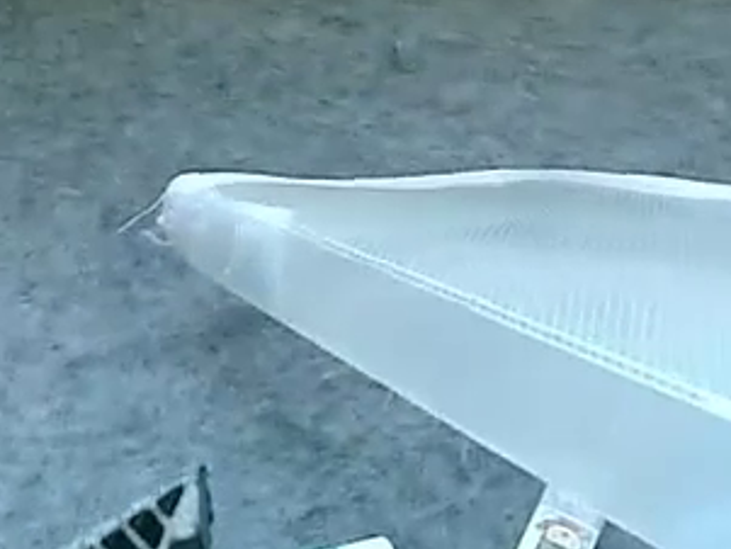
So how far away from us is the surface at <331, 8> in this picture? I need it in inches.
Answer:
~16.1 inches
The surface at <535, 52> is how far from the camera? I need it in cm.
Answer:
~40.5 centimeters
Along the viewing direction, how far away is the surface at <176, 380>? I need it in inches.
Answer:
~11.6 inches
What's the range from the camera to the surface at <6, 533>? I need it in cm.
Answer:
~26.0 centimeters
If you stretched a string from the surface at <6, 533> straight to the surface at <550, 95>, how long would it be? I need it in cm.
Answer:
~23.5 centimeters
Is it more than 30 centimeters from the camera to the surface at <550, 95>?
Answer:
yes
